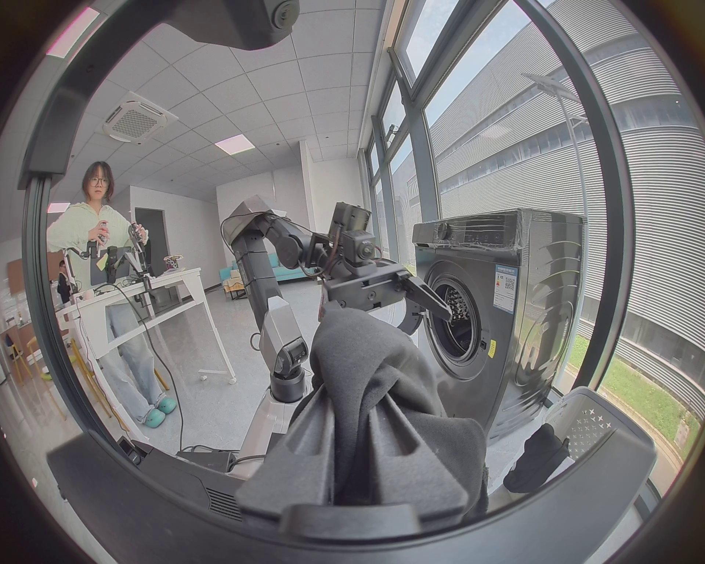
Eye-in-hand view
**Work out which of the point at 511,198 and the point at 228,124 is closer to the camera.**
The point at 511,198

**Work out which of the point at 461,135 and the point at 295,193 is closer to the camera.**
The point at 461,135

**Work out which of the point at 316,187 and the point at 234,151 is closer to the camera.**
The point at 234,151

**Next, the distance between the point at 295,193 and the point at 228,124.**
Around 2.41 m

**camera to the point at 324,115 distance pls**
Around 2.52 m

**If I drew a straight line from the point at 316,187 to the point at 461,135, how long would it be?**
Around 4.03 m

